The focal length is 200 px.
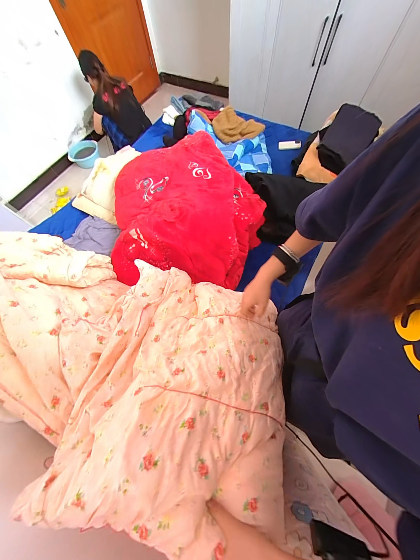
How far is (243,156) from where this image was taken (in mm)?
1286

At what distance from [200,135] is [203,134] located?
0.016 meters

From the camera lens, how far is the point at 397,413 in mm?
209

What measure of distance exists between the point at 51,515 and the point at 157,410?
0.520 ft

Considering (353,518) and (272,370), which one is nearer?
(272,370)

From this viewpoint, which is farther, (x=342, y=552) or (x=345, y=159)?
(x=345, y=159)

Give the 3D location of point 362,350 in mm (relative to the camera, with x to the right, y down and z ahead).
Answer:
(189, 88, 245)

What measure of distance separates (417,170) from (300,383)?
0.387 meters

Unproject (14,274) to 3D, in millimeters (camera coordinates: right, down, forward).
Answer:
(-634, -18, 637)

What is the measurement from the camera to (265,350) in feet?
1.608

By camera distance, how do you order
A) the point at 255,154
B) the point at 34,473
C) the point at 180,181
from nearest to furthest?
the point at 34,473 < the point at 180,181 < the point at 255,154

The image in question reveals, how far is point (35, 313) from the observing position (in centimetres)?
48.6

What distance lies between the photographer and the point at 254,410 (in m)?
0.391

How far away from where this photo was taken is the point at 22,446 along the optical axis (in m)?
0.462

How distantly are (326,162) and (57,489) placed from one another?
5.297 feet

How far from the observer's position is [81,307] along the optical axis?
0.605 m

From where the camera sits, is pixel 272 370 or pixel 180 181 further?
pixel 180 181

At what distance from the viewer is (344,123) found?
1159 mm

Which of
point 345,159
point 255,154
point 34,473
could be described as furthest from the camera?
point 255,154

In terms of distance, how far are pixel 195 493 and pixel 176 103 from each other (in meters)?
2.190

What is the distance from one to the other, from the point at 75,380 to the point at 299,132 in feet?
6.571

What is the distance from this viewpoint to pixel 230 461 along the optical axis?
0.332m

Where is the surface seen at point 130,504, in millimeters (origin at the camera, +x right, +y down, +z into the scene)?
(-101, 286, 251)
